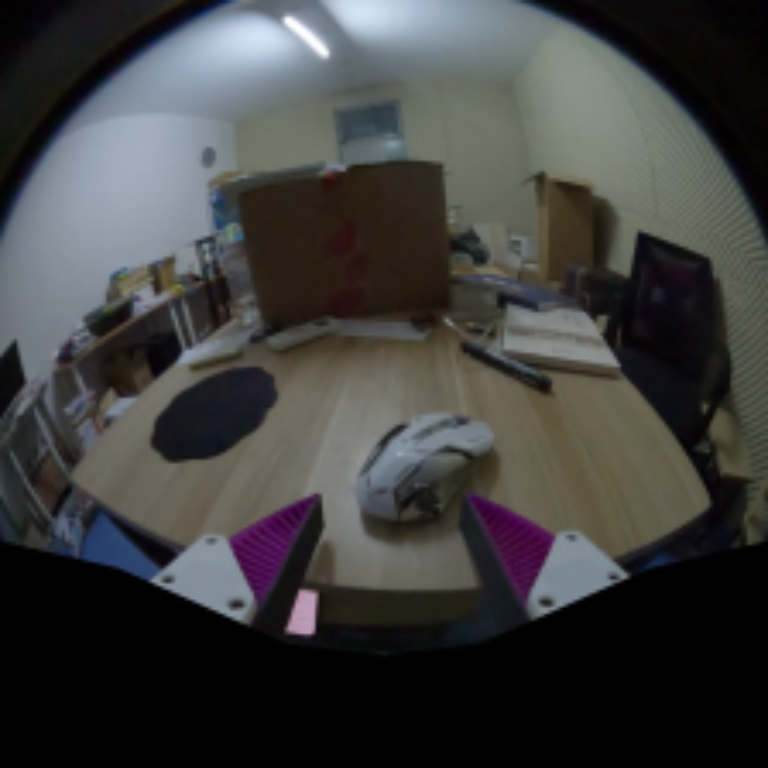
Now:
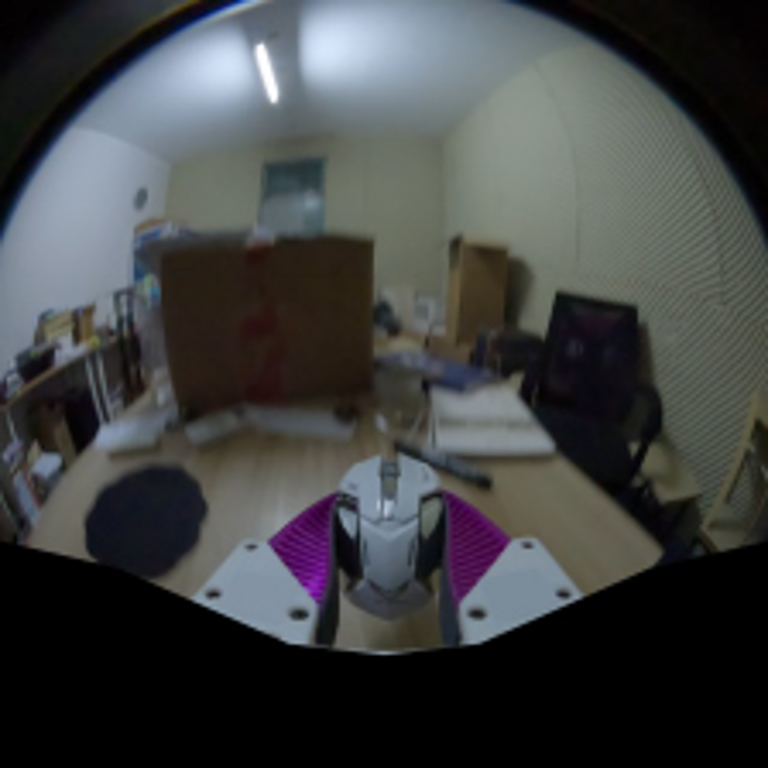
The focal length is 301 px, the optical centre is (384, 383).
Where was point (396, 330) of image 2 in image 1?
[482, 259]
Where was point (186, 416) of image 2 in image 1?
[271, 330]
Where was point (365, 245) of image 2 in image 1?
[433, 167]
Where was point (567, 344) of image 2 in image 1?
[649, 289]
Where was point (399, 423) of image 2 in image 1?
[470, 330]
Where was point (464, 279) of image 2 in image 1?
[551, 215]
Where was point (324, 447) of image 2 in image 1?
[395, 348]
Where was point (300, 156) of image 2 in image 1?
[371, 101]
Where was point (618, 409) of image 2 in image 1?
[694, 363]
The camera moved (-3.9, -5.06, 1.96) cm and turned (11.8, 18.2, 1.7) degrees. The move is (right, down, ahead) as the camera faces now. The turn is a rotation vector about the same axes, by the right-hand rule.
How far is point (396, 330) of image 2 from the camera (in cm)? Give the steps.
Same point in image 1: (482, 259)
Lens distortion: too large to triangulate
Estimated depth ≈ 120.3 cm
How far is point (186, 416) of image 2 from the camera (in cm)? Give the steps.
Same point in image 1: (271, 330)
Lens distortion: too large to triangulate
Estimated depth ≈ 47.1 cm
